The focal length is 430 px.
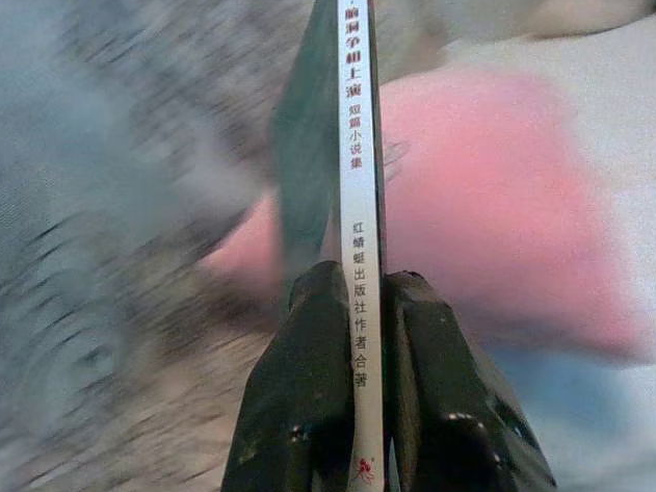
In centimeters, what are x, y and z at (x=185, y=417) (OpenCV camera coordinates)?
(-8.9, 10.7, 26.5)

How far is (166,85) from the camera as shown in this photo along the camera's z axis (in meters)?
0.32

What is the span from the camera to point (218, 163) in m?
0.37

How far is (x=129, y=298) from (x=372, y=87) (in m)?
0.24

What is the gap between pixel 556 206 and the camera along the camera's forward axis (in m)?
0.27

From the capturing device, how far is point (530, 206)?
263 mm

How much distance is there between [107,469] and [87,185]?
163mm

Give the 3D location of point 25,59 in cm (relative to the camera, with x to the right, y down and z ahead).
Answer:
(-16.9, -10.4, 23.9)

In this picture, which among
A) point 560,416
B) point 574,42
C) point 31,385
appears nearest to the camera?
point 31,385

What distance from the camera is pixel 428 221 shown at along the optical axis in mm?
260

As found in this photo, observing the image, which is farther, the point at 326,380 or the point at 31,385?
the point at 31,385

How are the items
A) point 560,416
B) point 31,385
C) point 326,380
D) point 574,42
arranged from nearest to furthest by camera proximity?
1. point 326,380
2. point 31,385
3. point 560,416
4. point 574,42

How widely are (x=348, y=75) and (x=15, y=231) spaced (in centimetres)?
21.4

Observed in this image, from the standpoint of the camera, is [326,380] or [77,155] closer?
[326,380]

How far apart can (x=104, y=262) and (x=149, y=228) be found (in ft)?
0.14

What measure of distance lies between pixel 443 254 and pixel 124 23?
0.27 m

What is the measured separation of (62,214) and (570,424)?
0.34 metres

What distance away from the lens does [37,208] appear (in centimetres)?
23.4

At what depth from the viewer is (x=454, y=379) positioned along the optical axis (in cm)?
6.1

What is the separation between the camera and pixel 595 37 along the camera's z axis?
2.783 ft

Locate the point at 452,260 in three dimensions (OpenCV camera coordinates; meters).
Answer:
(0.074, 0.009, 0.250)

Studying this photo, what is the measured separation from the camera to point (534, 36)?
886 millimetres

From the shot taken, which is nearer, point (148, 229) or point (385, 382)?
point (385, 382)
